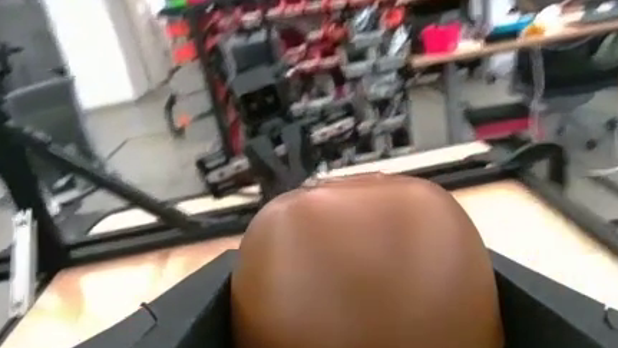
The camera sees the spot at pixel (442, 133) at a depth of 275 centimeters.
The distance of the spot at pixel (82, 191) from the spot at pixel (316, 248) is about 256 centimeters.
Weighing the spot at pixel (316, 248) against the spot at pixel (501, 46) for camera distance, the nearer is the spot at pixel (316, 248).
The actual distance between the spot at pixel (501, 46) and the spot at pixel (442, 133) is close to 85 centimeters.
The distance between the lens and the spot at pixel (297, 32) is 201 centimeters.
Along the camera's viewing axis, the spot at pixel (82, 191) is 236 centimeters out.
Seen from the camera, the spot at pixel (396, 7) lies at a depth of 195 centimeters.
The spot at pixel (297, 32) lies at a distance from the spot at pixel (116, 39) of about 342 centimeters.
